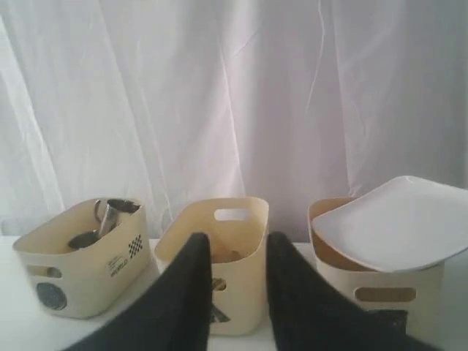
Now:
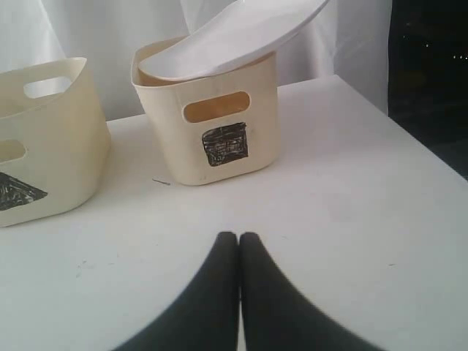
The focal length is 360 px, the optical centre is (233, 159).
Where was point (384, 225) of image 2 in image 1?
out of view
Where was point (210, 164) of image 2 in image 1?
hidden
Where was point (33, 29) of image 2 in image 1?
[228, 163]
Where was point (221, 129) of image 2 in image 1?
[384, 311]
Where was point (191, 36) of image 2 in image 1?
[359, 203]
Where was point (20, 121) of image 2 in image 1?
[230, 269]
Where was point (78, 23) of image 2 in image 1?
[262, 163]
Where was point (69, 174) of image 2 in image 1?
[248, 309]
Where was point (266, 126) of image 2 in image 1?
[427, 318]
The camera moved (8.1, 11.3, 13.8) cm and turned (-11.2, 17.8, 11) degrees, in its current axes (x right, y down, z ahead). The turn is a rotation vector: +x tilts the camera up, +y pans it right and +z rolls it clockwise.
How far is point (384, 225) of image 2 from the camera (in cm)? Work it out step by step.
In image 1: out of view, so can't triangulate
Depth ≈ 37.1 cm
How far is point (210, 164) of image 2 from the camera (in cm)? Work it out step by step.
In image 1: hidden, so can't triangulate
Depth ≈ 46.3 cm
